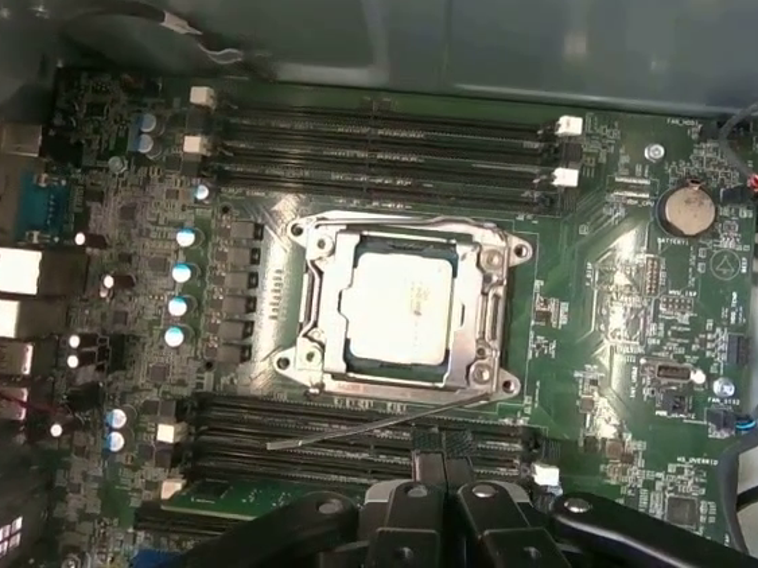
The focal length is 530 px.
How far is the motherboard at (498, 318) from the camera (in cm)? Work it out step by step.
Actual size ≈ 29.2 cm
Edge pixels: (66, 318), (747, 318)
Size in pixels = 747 − 66 = 681 px
Depth = focal length × actual size ÷ size in pixels = 530 × 29.2 ÷ 681 = 22.7 cm
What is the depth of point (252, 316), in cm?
22.7
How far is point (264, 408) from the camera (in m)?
0.223
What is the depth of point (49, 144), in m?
0.214
